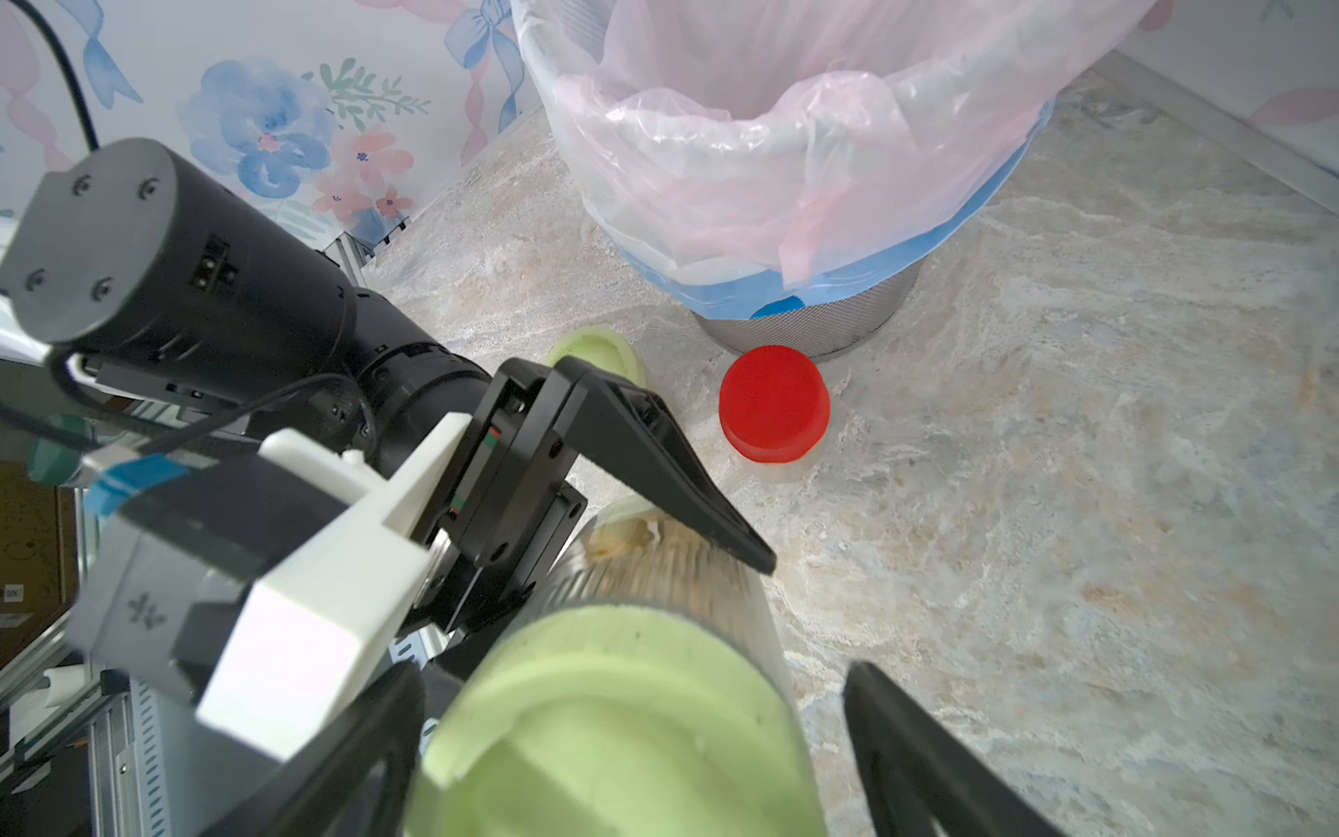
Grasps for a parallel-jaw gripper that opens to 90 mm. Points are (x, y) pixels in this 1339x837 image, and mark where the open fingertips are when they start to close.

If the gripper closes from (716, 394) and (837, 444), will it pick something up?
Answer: Yes

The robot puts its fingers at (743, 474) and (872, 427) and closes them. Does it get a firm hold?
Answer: No

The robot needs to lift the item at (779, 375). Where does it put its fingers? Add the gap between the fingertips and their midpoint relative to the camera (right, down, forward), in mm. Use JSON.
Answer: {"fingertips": [[712, 425], [845, 402]], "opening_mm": 90, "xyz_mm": [94, -3, 326]}

